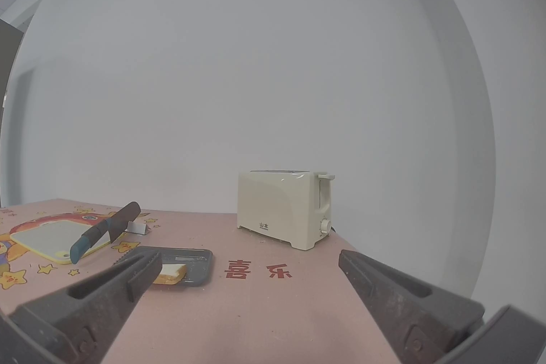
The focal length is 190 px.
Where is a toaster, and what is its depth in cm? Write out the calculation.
Position in the image: (286, 206)
Edge pixels: (283, 240), (286, 170)
Apparent span = √((286 - 283)² + (240 - 170)²) = 70 px
Physical span ≈ 15.3 cm
Distance = focal length · physical span / apparent span = 190 · 15.3 / 70 = 41.5 cm
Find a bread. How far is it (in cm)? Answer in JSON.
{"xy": [171, 275], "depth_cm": 20.9}
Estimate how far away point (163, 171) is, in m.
0.664
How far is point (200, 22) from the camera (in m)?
0.681
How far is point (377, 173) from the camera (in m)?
0.663
